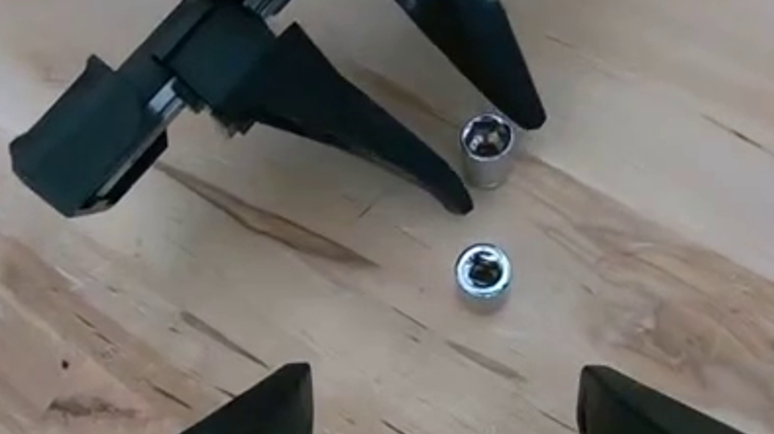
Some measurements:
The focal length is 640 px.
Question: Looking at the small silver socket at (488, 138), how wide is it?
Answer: 1.5 cm

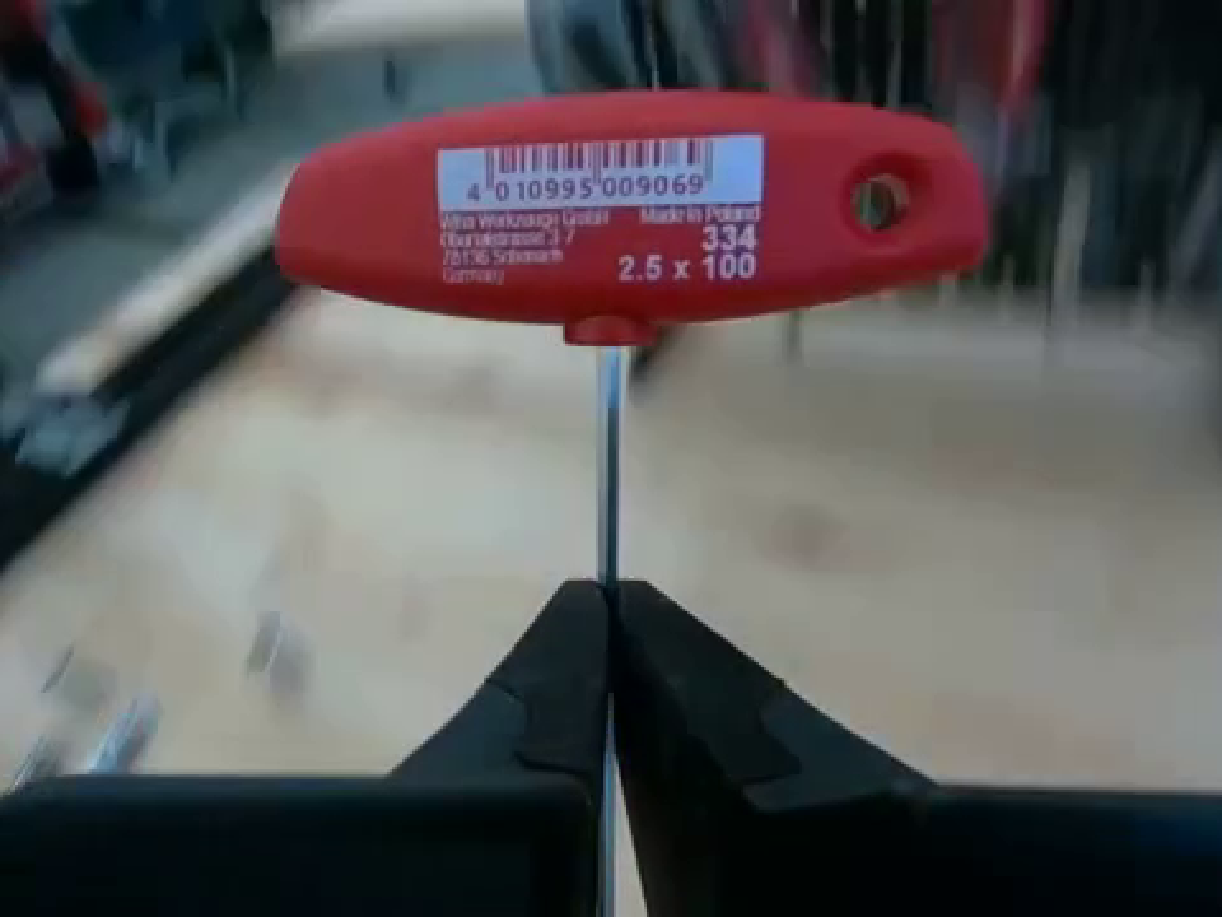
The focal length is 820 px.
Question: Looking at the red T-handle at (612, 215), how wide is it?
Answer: 2.6 cm

